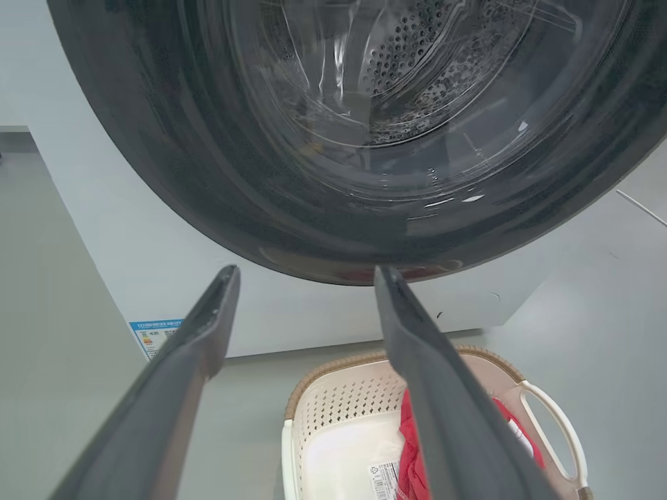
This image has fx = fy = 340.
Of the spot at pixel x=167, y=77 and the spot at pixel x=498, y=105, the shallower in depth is the spot at pixel x=167, y=77.
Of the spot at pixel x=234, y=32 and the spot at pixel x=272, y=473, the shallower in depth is the spot at pixel x=234, y=32.
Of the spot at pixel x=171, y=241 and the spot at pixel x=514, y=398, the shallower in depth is the spot at pixel x=171, y=241.
